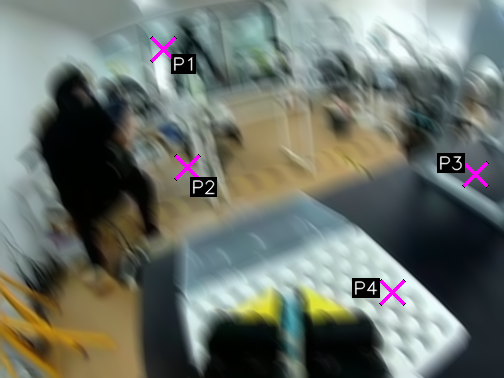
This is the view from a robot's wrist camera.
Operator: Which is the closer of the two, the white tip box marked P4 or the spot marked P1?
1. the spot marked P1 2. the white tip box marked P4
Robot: 2
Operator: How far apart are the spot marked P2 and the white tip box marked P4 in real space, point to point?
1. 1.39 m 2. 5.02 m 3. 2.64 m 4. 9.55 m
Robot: 3
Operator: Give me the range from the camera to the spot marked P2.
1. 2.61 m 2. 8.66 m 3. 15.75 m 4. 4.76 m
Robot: 1
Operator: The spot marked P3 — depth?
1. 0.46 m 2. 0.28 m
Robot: 2
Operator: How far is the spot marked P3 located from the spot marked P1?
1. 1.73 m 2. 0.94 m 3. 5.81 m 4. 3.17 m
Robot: 3
